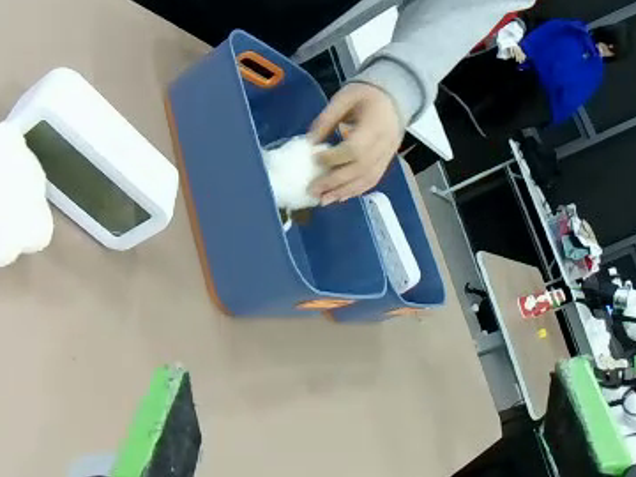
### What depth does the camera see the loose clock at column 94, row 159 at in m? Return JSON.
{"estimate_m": 0.421}

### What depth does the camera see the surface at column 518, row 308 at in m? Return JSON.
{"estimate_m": 2.225}

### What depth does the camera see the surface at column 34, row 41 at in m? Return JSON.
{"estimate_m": 0.490}

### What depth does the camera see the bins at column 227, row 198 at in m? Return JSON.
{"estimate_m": 0.573}

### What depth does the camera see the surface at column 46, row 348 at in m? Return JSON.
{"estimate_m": 0.403}

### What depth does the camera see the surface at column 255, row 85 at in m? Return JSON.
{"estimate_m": 0.724}

